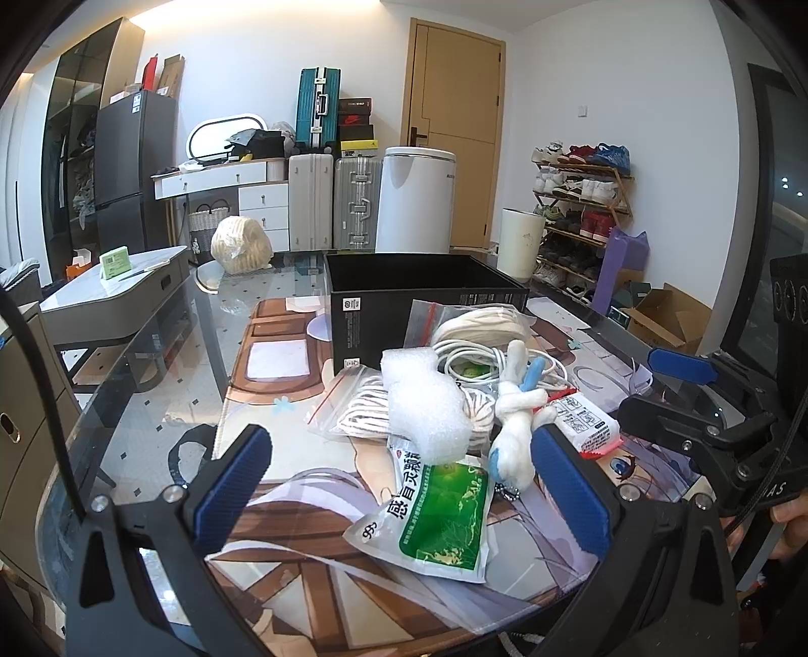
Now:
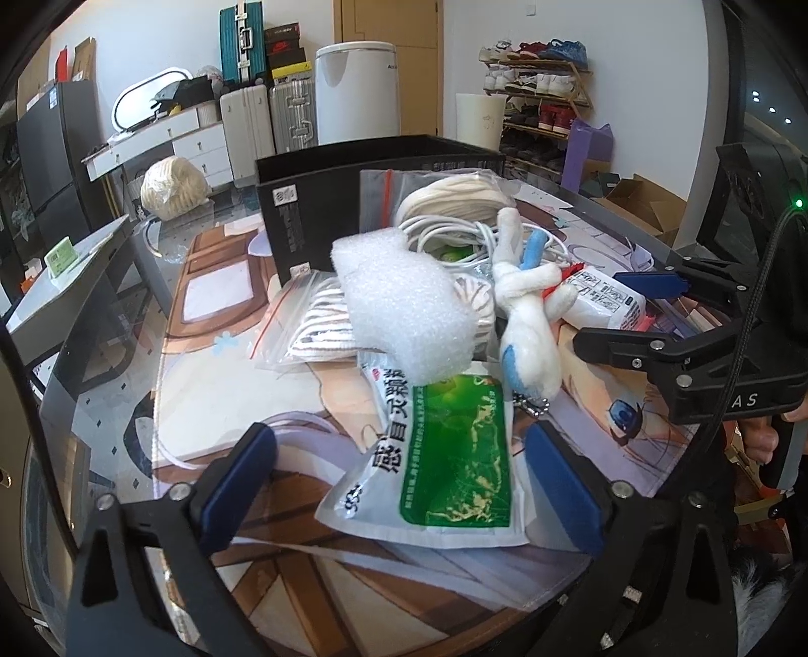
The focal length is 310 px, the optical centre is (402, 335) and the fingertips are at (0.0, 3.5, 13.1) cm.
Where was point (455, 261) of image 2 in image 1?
[473, 377]
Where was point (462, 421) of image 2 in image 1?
[454, 495]
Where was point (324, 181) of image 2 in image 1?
[383, 298]
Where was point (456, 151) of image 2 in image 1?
[489, 283]
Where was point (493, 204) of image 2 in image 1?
[510, 334]
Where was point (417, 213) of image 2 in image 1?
[450, 337]
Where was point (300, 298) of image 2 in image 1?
[350, 386]
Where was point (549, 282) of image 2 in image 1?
[536, 404]
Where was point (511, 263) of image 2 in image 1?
[514, 383]
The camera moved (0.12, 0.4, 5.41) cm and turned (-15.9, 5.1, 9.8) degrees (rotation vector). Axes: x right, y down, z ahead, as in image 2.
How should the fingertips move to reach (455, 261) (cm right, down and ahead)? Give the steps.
In image 1: (473, 377)
Lens distortion: too large to triangulate
Depth by eye: about 17.9 cm
Right of the camera: about 3.2 cm
Down from the camera: about -4.4 cm
From the fingertips = (right, down, depth) - fingertips = (3.2, -4.4, 17.9) - (0.0, 3.5, 13.1) = (3.2, -7.9, 4.8) cm
Would the fingertips close on that exact spot? no
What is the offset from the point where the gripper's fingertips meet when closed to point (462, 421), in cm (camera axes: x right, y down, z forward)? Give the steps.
In image 1: (454, 495)
Lens distortion: too large to triangulate
Depth by eye: about 11.2 cm
Right of the camera: about 2.3 cm
Down from the camera: about 3.3 cm
From the fingertips = (right, down, depth) - fingertips = (2.3, 3.3, 11.2) - (0.0, 3.5, 13.1) = (2.3, -0.2, -1.9) cm
Would the fingertips close on that exact spot? maybe
